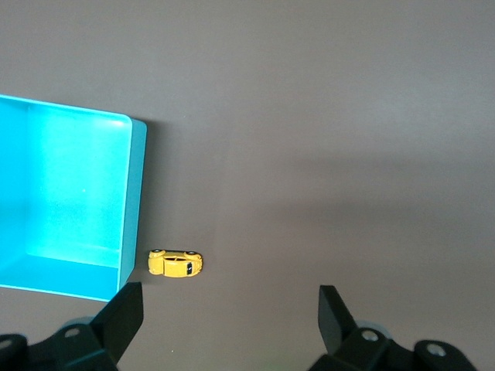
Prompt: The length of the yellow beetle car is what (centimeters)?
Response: Lengthwise, the yellow beetle car comes in at around 10.5 cm.

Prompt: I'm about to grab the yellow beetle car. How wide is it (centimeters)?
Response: The real-world width of the yellow beetle car is close to 5.0 cm.

